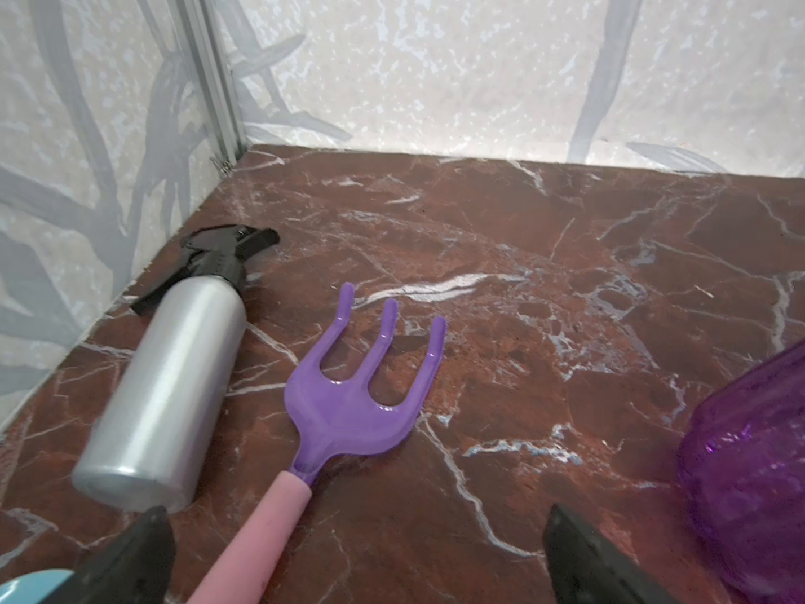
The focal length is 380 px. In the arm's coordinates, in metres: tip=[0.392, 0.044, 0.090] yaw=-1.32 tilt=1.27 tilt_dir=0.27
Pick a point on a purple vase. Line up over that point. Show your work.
Purple vase: at (803, 472)
Going straight down, the gripper lands at: (368, 600)
Error right in the image ≈ 0.138 m
Error up in the image ≈ 0.017 m
Image right, in the arm's axes = (cos(yaw), sin(yaw)) = (cos(-1.32), sin(-1.32)) = (0.248, -0.969)
Image up, in the arm's axes = (-sin(yaw), cos(yaw)) = (0.969, 0.248)
Move = error right * image right + error up * image up = 0.138 * (0.248, -0.969) + 0.017 * (0.969, 0.248) = (0.051, -0.130) m
Goal = tip + move = (0.392, 0.044) + (0.051, -0.130) = (0.443, -0.086) m
Distance to move = sqrt(0.051^2 + (-0.130)^2) = 0.140 m
Already lined up (within 0.02 m)? 0.140 >= 0.02, so no
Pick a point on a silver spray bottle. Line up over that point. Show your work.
Silver spray bottle: at (169, 384)
Going straight down, the gripper lands at: (368, 600)
Error right in the image ≈ -0.089 m
Error up in the image ≈ 0.070 m
Image right, in the arm's axes = (cos(yaw), sin(yaw)) = (cos(-1.32), sin(-1.32)) = (0.248, -0.969)
Image up, in the arm's axes = (-sin(yaw), cos(yaw)) = (0.969, 0.248)
Move = error right * image right + error up * image up = -0.089 * (0.248, -0.969) + 0.070 * (0.969, 0.248) = (0.046, 0.104) m
Goal = tip + move = (0.392, 0.044) + (0.046, 0.104) = (0.438, 0.148) m
Distance to move = sqrt(0.046^2 + 0.104^2) = 0.114 m
Already lined up (within 0.02 m)? 0.114 >= 0.02, so no
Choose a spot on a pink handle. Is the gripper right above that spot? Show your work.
Pink handle: at (252, 553)
Going straight down, the gripper lands at: (368, 600)
Error right in the image ≈ -0.045 m
Error up in the image ≈ 0.011 m
Image right, in the arm's axes = (cos(yaw), sin(yaw)) = (cos(-1.32), sin(-1.32)) = (0.248, -0.969)
Image up, in the arm's axes = (-sin(yaw), cos(yaw)) = (0.969, 0.248)
Move = error right * image right + error up * image up = -0.045 * (0.248, -0.969) + 0.011 * (0.969, 0.248) = (-0.001, 0.046) m
Goal = tip + move = (0.392, 0.044) + (-0.001, 0.046) = (0.391, 0.090) m
Distance to move = sqrt((-0.001)^2 + 0.046^2) = 0.046 m
Lined up (within 0.02 m)? 0.046 >= 0.02, so no
